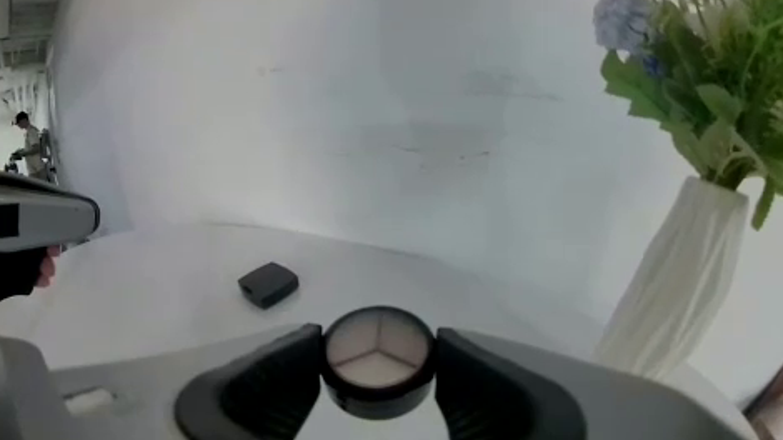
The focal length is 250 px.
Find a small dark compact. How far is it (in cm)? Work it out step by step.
Location: (269, 284)
Opposite edges: (245, 297), (293, 273)
Size in the image = sqrt((293 - 245)^2 + (297 - 273)^2) = 54 px
True size: about 7.1 cm
Depth = focal length * true size / size in the image = 250 * 7.1 / 54 = 32.9 cm
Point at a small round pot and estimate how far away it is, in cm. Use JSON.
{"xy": [377, 357], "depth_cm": 9.2}
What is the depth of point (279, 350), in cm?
7.2
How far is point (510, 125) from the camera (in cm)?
31.3
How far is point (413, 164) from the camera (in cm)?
37.7
